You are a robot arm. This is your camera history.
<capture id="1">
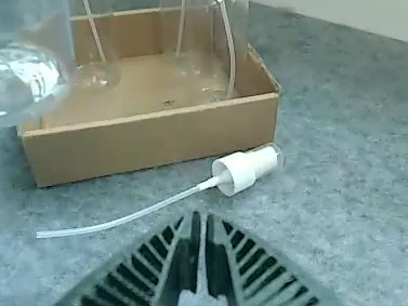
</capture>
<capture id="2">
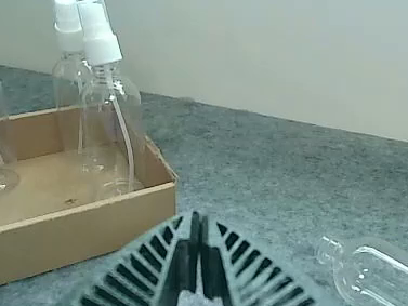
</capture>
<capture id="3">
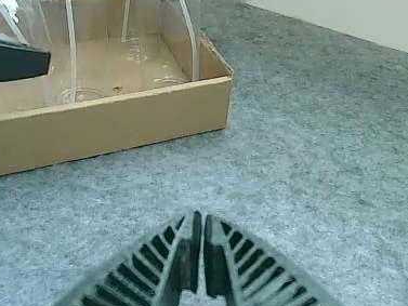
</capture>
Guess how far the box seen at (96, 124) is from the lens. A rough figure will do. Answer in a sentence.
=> From the viewpoint of this photo, the box seen at (96, 124) is 29 centimeters away.
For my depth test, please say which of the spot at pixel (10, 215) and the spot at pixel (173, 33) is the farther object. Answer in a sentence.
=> Seen from the camera, of the spot at pixel (10, 215) and the spot at pixel (173, 33) the further one is the spot at pixel (173, 33).
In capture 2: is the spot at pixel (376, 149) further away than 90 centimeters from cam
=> no
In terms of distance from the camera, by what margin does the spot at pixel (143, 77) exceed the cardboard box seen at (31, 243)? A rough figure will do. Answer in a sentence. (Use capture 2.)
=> The depth of the spot at pixel (143, 77) minus the depth of the cardboard box seen at (31, 243) comes out to 25 centimeters.
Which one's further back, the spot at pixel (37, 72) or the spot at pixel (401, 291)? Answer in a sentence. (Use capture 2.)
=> Comparing how far the spot at pixel (37, 72) and the spot at pixel (401, 291) are from the camera, the farther is the spot at pixel (37, 72).
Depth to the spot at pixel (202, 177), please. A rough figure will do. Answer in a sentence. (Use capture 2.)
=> The distance from the camera to the spot at pixel (202, 177) is 40 centimeters.
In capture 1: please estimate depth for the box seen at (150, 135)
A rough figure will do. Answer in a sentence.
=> Measured from the camera, the box seen at (150, 135) is 29 centimeters away.
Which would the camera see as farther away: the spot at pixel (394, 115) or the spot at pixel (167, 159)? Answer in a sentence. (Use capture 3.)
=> Of the spot at pixel (394, 115) and the spot at pixel (167, 159), the one with the larger depth is the spot at pixel (394, 115).
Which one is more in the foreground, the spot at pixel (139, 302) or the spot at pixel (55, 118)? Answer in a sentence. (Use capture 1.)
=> Comparing the spot at pixel (139, 302) with the spot at pixel (55, 118), the nearer to the camera is the spot at pixel (139, 302).
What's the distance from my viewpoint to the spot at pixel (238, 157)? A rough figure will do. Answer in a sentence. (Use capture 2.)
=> Seen from the camera, the spot at pixel (238, 157) lies at a depth of 43 centimeters.
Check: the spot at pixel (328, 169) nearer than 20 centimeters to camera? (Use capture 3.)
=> no
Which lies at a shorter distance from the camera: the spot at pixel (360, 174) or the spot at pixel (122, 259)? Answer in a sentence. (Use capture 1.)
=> Comparing the spot at pixel (360, 174) and the spot at pixel (122, 259), the smaller distance from the camera belongs to the spot at pixel (122, 259).
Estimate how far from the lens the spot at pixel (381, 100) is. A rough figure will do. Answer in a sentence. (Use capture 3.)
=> Along the camera's viewing axis, the spot at pixel (381, 100) is 37 centimeters out.
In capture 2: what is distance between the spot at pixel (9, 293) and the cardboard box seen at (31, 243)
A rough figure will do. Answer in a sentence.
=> The spot at pixel (9, 293) and the cardboard box seen at (31, 243) sit about 3 centimeters from each other.
